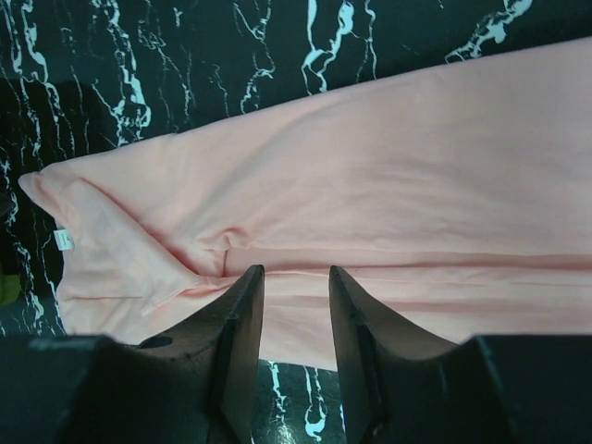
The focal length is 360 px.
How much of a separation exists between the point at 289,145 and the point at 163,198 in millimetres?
151

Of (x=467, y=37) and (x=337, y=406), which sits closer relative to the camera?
(x=467, y=37)

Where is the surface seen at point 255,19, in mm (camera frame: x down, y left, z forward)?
(-164, 35, 286)

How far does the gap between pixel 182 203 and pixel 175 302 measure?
9.7cm

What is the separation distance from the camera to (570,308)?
0.23m

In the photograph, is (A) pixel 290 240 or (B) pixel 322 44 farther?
(A) pixel 290 240

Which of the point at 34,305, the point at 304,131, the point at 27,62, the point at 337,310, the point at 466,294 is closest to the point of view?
the point at 337,310

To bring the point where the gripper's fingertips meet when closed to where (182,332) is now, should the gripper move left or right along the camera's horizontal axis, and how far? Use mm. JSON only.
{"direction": "left", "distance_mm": 25}

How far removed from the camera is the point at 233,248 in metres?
0.33

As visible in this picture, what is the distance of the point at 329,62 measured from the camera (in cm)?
26.7

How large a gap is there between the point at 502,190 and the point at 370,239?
9.4 centimetres

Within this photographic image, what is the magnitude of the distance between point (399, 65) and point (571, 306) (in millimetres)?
191

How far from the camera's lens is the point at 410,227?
0.26 meters

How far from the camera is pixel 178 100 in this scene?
33.5 cm

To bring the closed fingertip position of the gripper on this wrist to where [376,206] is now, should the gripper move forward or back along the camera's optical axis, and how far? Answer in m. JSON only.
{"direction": "forward", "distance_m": 0.118}

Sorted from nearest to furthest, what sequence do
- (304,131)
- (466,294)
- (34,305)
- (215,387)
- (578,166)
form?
(215,387) < (578,166) < (466,294) < (304,131) < (34,305)

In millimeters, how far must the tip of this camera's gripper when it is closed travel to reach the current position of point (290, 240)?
155

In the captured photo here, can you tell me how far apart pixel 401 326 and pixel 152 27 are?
36.3cm

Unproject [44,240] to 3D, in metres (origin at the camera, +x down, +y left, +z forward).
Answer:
(0.019, 0.341, 0.479)

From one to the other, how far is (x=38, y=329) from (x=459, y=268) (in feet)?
1.92

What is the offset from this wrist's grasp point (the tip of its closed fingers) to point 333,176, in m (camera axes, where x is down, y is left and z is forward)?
(-0.058, -0.028, 0.129)

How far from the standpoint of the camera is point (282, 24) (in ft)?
0.91

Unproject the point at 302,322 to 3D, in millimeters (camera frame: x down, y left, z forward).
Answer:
(84, -2, 315)

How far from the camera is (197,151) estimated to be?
1.084 feet

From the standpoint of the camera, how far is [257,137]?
11.86 inches

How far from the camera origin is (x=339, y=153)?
0.27m

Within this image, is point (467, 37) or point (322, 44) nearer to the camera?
point (467, 37)
